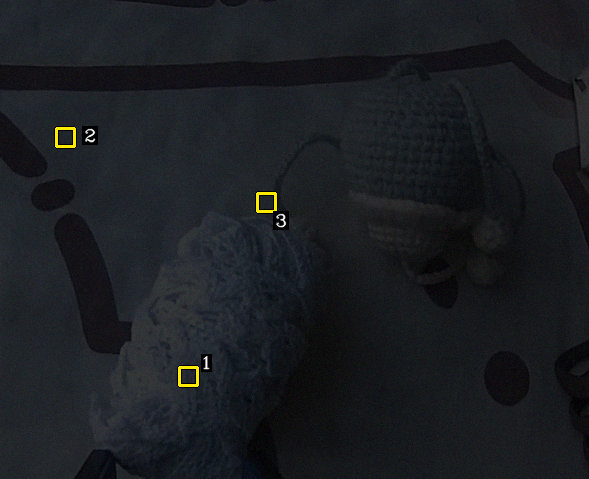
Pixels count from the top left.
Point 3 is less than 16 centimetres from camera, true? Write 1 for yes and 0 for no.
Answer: 0
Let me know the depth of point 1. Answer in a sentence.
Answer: From the viewpoint of this photo, point 1 is 14.0 centimetres away.
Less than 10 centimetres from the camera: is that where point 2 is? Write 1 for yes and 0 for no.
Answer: 0
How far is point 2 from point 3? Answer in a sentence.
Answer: Measured point to point, point 2 and point 3 are 7.7 centimetres apart.
